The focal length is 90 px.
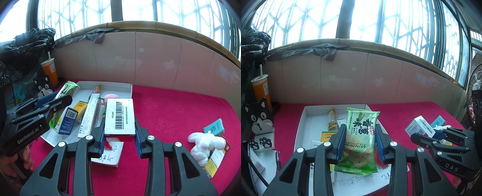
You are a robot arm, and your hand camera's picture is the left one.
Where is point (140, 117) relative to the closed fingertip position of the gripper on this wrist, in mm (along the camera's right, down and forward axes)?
(65, 22, 161)

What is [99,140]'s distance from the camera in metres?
0.075

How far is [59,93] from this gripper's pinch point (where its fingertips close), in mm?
123

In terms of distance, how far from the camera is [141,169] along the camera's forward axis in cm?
16.3

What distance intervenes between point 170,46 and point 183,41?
0.067 metres

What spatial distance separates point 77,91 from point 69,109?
8.31 inches

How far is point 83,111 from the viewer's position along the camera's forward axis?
0.905 ft

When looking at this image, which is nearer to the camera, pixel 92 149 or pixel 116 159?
pixel 92 149

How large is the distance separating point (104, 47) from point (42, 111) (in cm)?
38.2

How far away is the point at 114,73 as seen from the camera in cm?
44.3

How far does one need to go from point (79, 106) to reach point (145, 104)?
0.771 feet

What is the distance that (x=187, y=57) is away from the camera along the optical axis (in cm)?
29.3

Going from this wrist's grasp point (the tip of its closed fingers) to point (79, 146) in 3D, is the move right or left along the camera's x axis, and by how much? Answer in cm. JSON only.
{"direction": "left", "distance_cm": 3.4}

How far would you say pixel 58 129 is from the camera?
19.4 cm

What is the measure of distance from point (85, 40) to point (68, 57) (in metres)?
0.157

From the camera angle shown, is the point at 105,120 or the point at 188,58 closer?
the point at 105,120

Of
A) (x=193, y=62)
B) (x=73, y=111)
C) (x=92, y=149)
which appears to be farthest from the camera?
(x=193, y=62)

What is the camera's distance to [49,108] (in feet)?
0.315

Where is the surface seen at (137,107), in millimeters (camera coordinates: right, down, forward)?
(64, 31, 325)

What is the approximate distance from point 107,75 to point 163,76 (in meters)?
0.274

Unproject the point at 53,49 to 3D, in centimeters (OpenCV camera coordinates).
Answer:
(-42.2, -31.4, 41.8)

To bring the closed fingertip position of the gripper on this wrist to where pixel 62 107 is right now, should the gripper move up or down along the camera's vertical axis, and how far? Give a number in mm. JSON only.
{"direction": "up", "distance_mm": 23}

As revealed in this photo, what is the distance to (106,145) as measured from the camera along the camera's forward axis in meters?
0.208

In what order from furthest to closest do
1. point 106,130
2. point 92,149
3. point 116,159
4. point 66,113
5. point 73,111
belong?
point 73,111
point 66,113
point 116,159
point 106,130
point 92,149

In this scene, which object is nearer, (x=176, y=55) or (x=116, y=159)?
(x=116, y=159)

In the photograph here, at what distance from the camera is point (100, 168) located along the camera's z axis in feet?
0.554

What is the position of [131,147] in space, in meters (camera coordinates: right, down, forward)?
(0.030, 0.123, 0.212)
